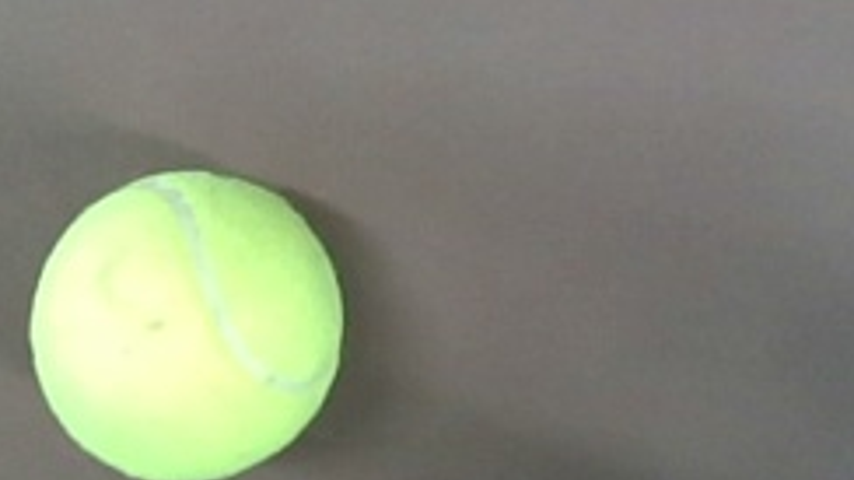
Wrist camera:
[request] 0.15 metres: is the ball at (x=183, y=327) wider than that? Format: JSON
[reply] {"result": false}
